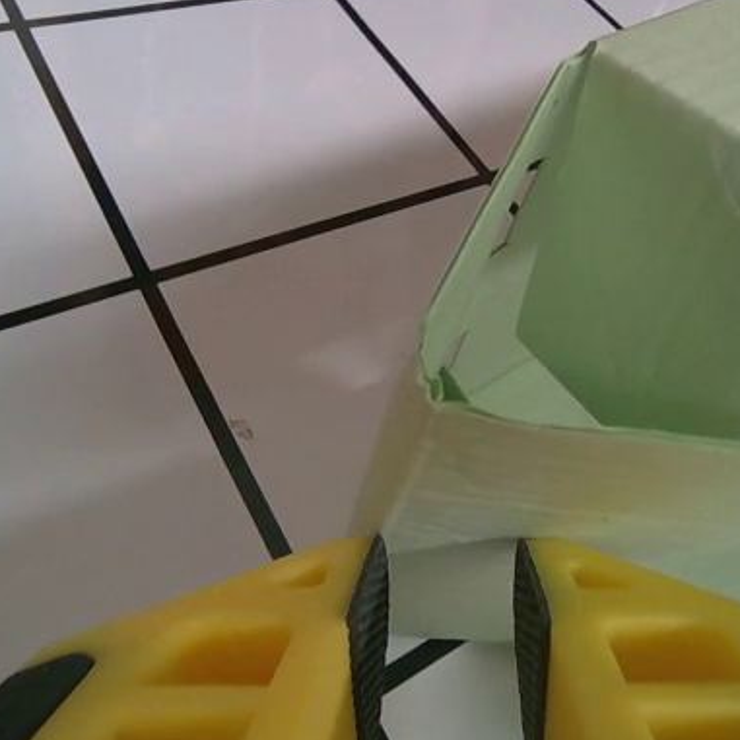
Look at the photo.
The straight-line distance between the gripper tips and the green paper box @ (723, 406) is 38 millimetres.
